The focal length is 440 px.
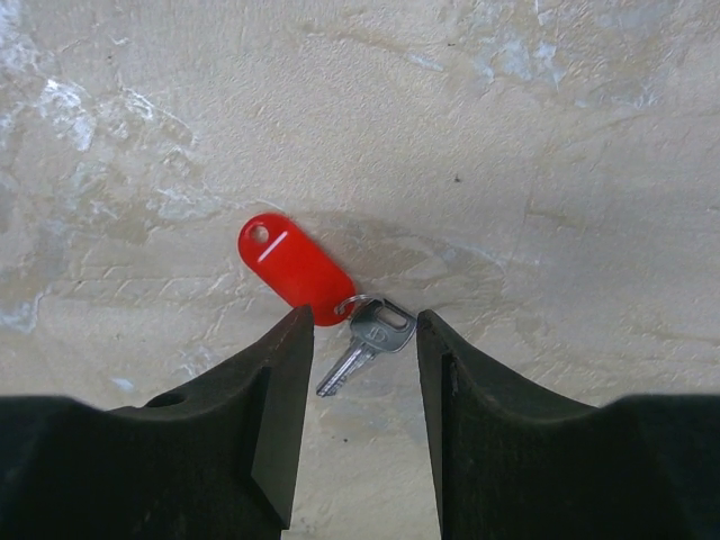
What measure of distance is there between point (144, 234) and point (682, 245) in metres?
0.197

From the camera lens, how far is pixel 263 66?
0.446ft

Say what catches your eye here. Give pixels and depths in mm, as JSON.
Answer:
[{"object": "keys", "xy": [366, 332], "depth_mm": 168}, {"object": "counter", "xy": [530, 156], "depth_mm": 149}]

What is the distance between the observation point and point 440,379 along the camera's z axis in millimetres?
105

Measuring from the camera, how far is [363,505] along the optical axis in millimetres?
211

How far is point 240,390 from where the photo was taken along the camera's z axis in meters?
0.082

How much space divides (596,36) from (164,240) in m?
0.157

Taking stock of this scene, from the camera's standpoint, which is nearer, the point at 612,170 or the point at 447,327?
the point at 447,327

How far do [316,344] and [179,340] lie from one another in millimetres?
54

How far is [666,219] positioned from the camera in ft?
0.524

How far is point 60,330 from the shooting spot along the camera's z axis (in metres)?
0.168

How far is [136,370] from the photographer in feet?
0.579

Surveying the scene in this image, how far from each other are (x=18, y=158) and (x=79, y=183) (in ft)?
0.065

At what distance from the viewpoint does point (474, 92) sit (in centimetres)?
14.1

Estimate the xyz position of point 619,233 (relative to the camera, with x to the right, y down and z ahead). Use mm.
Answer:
(93, -16, 161)

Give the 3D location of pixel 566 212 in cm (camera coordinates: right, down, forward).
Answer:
(7.1, -2.3, 15.7)

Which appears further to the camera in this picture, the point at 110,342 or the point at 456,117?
the point at 110,342

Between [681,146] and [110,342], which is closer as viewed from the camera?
[681,146]
